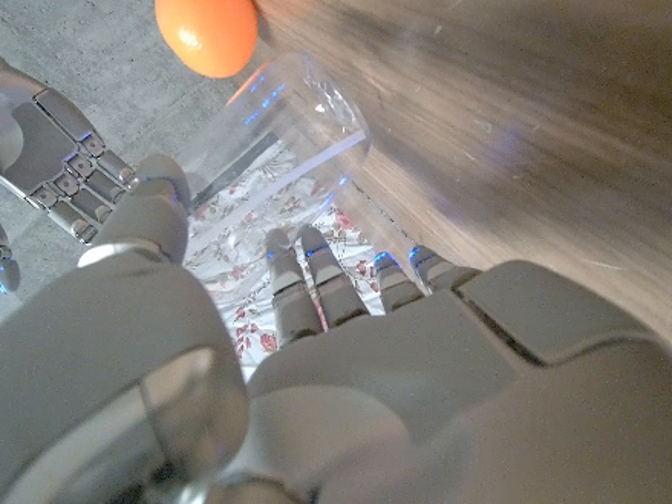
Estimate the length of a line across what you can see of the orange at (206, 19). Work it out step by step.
Actual size ≈ 7.2 cm
Edges: (156, 19), (256, 19)
Apparent size = 256 - 156 = 100 px
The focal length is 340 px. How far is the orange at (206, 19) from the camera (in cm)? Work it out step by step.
Depth = focal length · actual size / apparent size = 340 · 7.2 / 100 = 24.5 cm
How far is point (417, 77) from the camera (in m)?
0.147
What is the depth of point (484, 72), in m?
0.112
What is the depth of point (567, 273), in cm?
14.8
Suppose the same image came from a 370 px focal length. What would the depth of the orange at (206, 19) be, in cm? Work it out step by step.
Depth = focal length · actual size / apparent size = 370 · 7.2 / 100 = 26.6 cm
